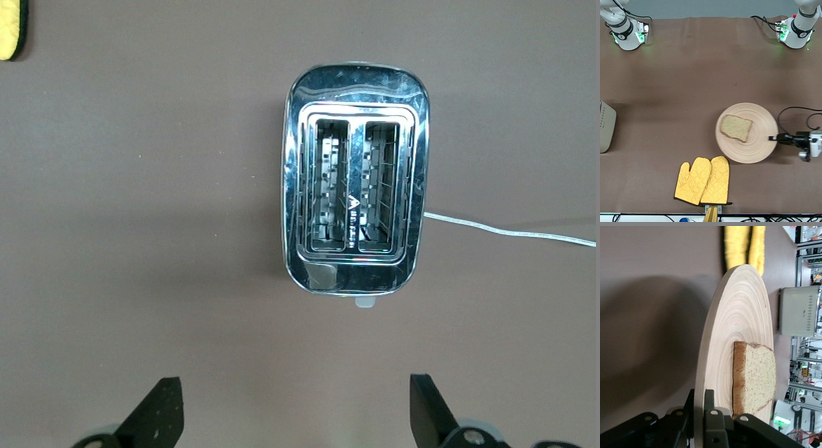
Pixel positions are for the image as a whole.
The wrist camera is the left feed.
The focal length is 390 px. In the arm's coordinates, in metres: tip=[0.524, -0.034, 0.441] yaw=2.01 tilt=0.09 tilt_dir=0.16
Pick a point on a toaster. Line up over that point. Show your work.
Toaster: pixel (356, 180)
Going straight down, the gripper lands at: (315, 244)
Error right in the image ≈ 0.046 m
Error up in the image ≈ 0.071 m
Image right, in the arm's axes = (cos(yaw), sin(yaw)) = (cos(2.01), sin(2.01)) = (-0.425, 0.905)
Image up, in the arm's axes = (-sin(yaw), cos(yaw)) = (-0.905, -0.425)
Move = error right · image right + error up · image up = 0.046 · (-0.425, 0.905) + 0.071 · (-0.905, -0.425) = (-0.084, 0.011) m
Goal = tip + move = (0.524, -0.034) + (-0.084, 0.011) = (0.440, -0.023) m
Length of the move = √((-0.084)² + 0.011²) = 0.085 m
Lined up before the move (within 0.02 m)? 0.085 ≥ 0.02, so no
